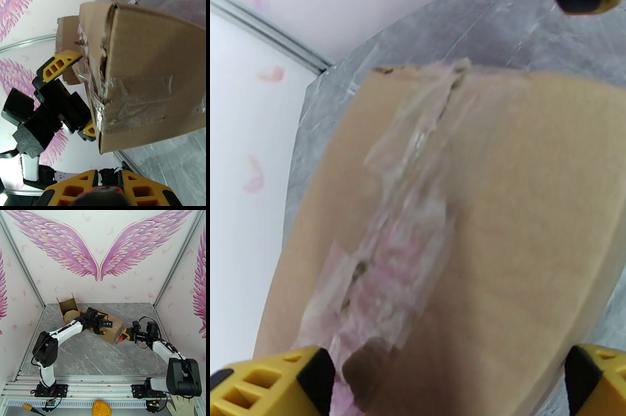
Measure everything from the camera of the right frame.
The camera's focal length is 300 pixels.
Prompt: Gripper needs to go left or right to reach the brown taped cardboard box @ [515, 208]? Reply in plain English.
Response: Hmm, right.

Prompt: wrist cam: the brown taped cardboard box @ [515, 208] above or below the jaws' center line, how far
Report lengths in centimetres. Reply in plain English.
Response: 4.8 centimeters up relative to the gripper axis.

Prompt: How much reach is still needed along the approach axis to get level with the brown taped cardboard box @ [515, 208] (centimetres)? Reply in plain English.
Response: 1.8 centimeters from the fingertips.

